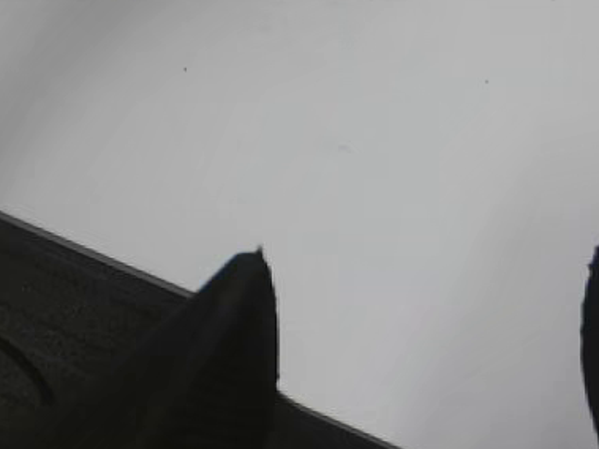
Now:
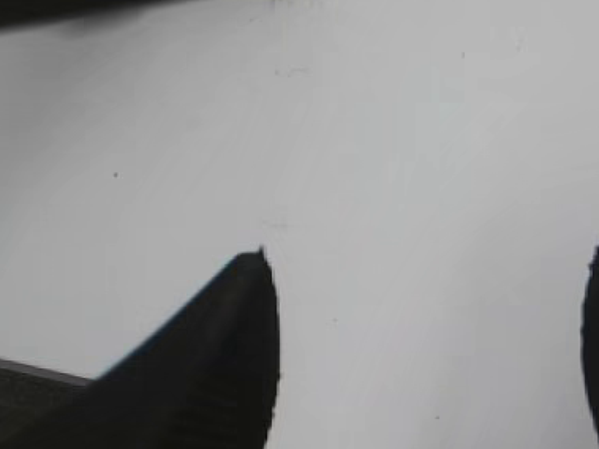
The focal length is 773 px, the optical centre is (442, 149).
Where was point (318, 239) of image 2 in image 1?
[375, 167]
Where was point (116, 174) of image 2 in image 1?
[186, 68]
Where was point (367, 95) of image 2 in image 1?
[446, 26]
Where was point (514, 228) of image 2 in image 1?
[575, 189]
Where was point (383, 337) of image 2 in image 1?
[425, 277]
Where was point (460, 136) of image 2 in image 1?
[535, 84]
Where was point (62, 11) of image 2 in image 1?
out of view
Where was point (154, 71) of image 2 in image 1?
out of view
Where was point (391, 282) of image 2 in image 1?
[441, 222]
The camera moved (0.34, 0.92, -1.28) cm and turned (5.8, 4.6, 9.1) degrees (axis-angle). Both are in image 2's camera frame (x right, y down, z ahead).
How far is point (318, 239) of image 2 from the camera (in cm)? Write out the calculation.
Match in image 1: (375, 167)
Lens distortion: small
With the camera's turn undone = (375, 167) rotated by (-5.8, -4.6, -9.1) degrees = (321, 262)
Parallax in y = 262 - 239 = 23 px
Pixels from centre = 262 - 149 = 113 px
Depth = (focal length * move down - pixels from centre * move ahead) / parallax = (773 * 0.92 - 113 * (-1.28)) / 23 = (711.16 - (-144.64)) / 23 = 855.8 / 23 = 37.2 cm
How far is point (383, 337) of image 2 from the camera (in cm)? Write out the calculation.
Match in image 1: (425, 277)
Lens distortion: small
With the camera's turn undone = (425, 277) rotated by (-5.8, -4.6, -9.1) degrees = (389, 366)
Parallax in y = 366 - 337 = 29 px
Pixels from centre = 366 - 149 = 217 px
Depth = (focal length * move down - pixels from centre * move ahead) / parallax = (773 * 0.92 - 217 * (-1.28)) / 29 = (711.16 - (-277.76)) / 29 = 988.92 / 29 = 34.1 cm
